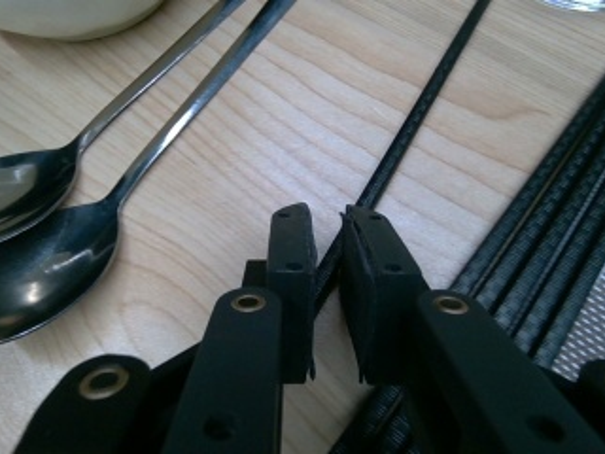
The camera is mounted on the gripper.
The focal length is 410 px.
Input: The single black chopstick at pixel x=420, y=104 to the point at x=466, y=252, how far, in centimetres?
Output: 5.2cm.
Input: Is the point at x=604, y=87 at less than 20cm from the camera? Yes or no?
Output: Yes.
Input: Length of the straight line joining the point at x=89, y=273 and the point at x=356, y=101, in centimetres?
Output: 9.7cm.
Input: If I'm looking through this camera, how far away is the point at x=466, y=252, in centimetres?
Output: 11.4cm.
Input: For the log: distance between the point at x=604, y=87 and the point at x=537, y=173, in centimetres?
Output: 4.3cm.
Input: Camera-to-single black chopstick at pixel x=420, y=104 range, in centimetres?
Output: 13.6cm.
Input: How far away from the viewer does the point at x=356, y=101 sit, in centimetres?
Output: 13.7cm.
